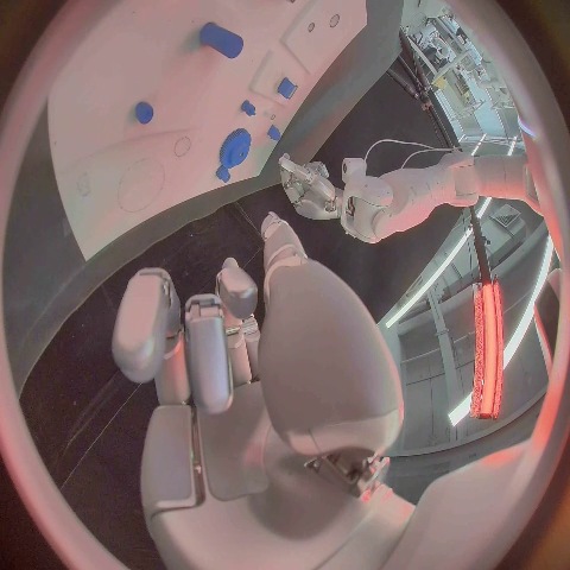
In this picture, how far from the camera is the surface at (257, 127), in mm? About 234 mm.
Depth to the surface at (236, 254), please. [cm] Approximately 86.9 cm.
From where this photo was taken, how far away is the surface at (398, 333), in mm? It's 2330 mm away.
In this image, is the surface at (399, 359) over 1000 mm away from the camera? Yes.
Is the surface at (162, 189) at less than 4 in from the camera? No.
